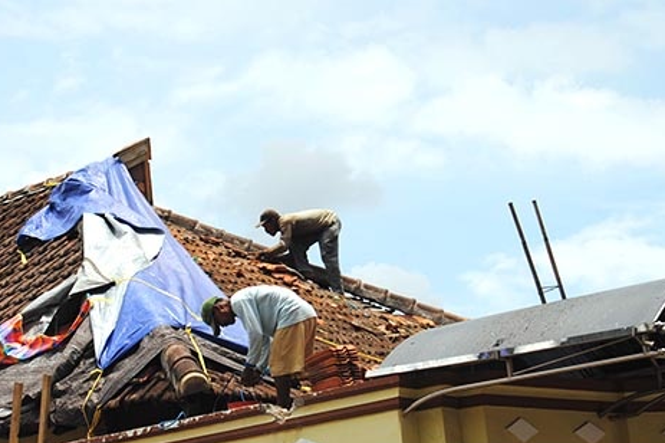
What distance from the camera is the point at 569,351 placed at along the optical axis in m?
11.7

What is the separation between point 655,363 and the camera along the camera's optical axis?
39.2 ft

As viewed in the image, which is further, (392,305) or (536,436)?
(392,305)

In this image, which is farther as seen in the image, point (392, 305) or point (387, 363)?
point (392, 305)

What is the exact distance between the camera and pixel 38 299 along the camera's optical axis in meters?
15.8

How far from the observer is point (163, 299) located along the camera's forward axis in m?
15.3

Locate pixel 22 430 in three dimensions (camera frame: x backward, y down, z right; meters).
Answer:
(-14.13, 1.93, -2.86)

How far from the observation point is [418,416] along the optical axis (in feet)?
37.7

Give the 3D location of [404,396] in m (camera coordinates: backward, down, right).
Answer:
(-11.39, 1.29, 0.53)

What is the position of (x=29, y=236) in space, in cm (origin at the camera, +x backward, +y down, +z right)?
(-1793, 18, -354)

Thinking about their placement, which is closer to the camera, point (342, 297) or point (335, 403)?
point (335, 403)

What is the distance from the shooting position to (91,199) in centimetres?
1778

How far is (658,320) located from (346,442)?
2585 millimetres

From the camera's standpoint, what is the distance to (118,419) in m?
14.1

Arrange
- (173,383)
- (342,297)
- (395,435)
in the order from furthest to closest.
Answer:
(342,297) > (173,383) > (395,435)

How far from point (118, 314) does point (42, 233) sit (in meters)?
3.29

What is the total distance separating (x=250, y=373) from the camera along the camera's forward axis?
13.0m

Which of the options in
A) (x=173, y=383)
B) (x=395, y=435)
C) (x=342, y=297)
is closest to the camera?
(x=395, y=435)

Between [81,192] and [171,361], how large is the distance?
4857mm

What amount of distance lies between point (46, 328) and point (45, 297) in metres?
0.44

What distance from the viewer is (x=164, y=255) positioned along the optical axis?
644 inches

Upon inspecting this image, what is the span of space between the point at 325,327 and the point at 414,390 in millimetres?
5346

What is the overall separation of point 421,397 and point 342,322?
238 inches
